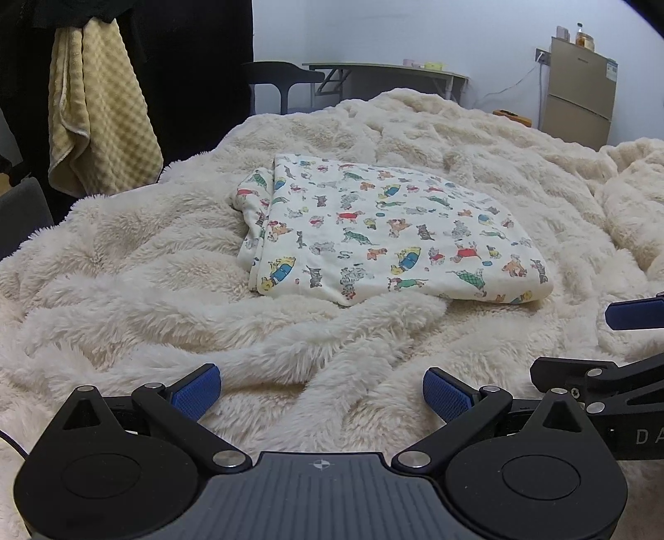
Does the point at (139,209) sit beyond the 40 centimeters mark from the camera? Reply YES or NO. NO
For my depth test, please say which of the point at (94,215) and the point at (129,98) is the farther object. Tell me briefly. The point at (129,98), I'd say.
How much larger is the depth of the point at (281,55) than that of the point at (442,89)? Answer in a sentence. The point at (281,55) is 42.0 centimeters farther back.
